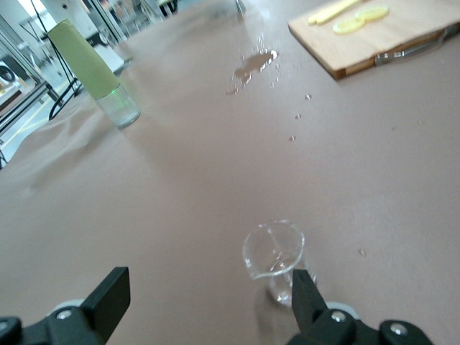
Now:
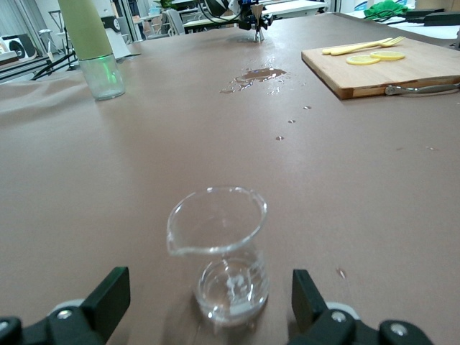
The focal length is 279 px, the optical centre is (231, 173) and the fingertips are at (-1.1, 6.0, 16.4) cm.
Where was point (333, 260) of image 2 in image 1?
[355, 243]
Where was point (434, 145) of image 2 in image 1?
[423, 118]
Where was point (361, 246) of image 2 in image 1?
[373, 228]
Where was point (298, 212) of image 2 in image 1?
[321, 209]
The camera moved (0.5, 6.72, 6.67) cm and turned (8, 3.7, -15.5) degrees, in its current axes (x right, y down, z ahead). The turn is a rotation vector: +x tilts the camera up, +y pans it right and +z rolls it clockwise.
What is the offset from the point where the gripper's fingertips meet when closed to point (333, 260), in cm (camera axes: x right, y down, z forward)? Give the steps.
Match in image 1: (355, 243)
Lens distortion: small
With the camera's turn undone = (355, 243) rotated by (-8, -3.7, 15.5) degrees = (311, 313)
Parallax in y = 313 - 260 = 53 px
Pixels from centre = 313 - 173 = 140 px
Depth = (focal length · move down - pixels from centre · move ahead) / parallax = (279 · 6.72 - 140 · 6.67) / 53 = (1874.88 - 933.8) / 53 = 941.08 / 53 = 17.8 cm
Right of the camera = (x - centre x) · depth / focal length = (333 - 231) · 17.8 / 279 = 6.5 cm
Down from the camera = (y - centre y) · depth / focal length = (260 - 173) · 17.8 / 279 = 5.6 cm
Offset = (right, down, depth) - fingertips = (6.5, 5.6, 17.8) - (-1.1, 6.0, 16.4) = (7.6, -0.4, 1.4) cm
If I closed now, would that point be between the fingertips? no
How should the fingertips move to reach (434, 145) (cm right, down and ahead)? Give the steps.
Match in image 1: (423, 118)
Lens distortion: small
With the camera's turn undone = (423, 118) rotated by (-8, -3.7, 15.5) degrees = (399, 207)
Parallax in y = 207 - 145 = 62 px
Pixels from centre = 207 - 173 = 34 px
Depth = (focal length · move down - pixels from centre · move ahead) / parallax = (279 · 6.72 - 34 · 6.67) / 62 = (1874.88 - 226.78) / 62 = 1648.1 / 62 = 26.6 cm
Right of the camera ≈ 19.6 cm
Down from the camera ≈ -2.7 cm
Offset = (right, down, depth) - fingertips = (19.6, -2.7, 26.6) - (-1.1, 6.0, 16.4) = (20.7, -8.7, 10.2) cm
If I closed now, would that point be between the fingertips? no
